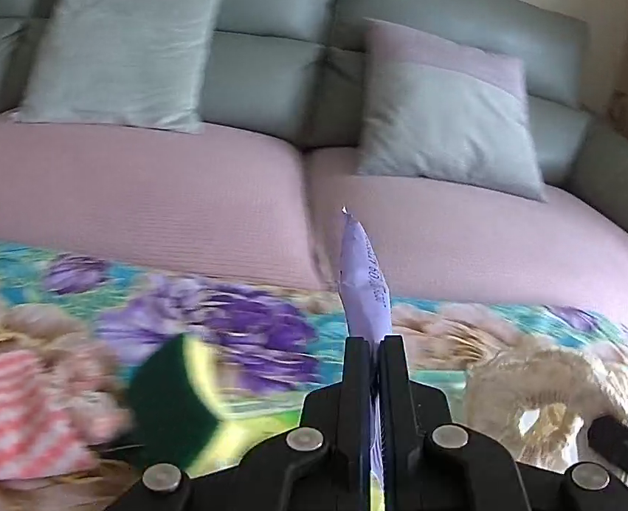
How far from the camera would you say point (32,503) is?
22.3 cm.
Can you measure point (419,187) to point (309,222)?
23.3 cm.
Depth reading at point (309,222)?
70.9 cm.
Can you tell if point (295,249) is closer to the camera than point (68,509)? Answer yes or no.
No.
